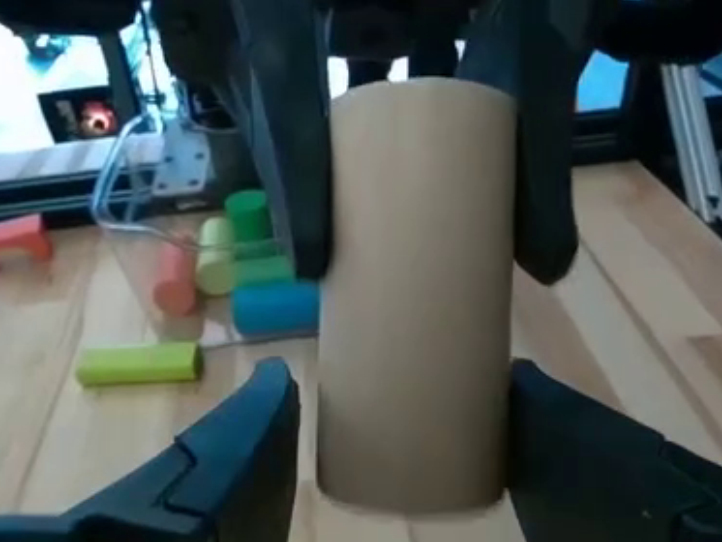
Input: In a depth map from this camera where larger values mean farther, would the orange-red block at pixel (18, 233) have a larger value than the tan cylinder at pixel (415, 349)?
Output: Yes.
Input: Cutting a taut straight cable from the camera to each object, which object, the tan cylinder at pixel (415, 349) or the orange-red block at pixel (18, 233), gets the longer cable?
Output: The orange-red block.
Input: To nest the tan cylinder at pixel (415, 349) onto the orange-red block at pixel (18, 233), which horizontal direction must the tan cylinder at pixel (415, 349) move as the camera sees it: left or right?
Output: Left.
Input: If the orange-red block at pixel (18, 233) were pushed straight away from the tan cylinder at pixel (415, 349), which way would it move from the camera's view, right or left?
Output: Left.
